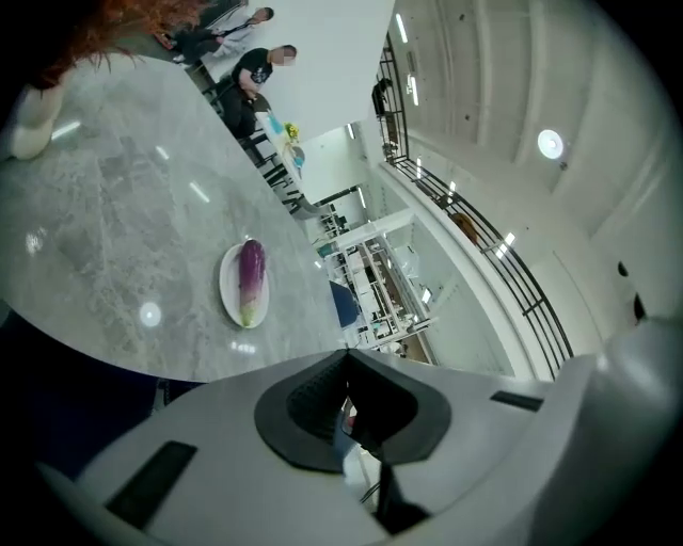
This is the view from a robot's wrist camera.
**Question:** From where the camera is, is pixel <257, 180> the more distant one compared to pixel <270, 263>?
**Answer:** Yes.

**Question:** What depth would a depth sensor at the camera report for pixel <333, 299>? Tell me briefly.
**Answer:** Pixel <333, 299> sits 0.94 meters from the camera.

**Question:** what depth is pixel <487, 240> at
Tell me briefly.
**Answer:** The photo places pixel <487, 240> at a depth of 2.68 meters.

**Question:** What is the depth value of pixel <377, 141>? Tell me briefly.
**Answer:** In camera coordinates, pixel <377, 141> has a depth of 3.79 meters.

